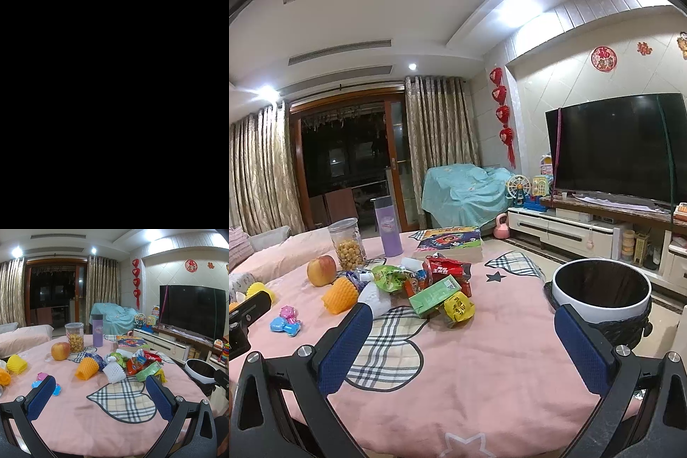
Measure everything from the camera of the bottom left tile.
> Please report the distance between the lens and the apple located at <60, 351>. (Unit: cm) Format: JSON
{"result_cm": 43.4}
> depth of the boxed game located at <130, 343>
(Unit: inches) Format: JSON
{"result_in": 24.2}
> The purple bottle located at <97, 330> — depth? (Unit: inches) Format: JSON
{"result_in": 24.6}
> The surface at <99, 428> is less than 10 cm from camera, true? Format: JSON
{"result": false}
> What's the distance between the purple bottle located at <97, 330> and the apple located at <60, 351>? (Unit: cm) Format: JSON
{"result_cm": 26.0}
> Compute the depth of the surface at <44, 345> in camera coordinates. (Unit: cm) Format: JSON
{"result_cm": 59.6}
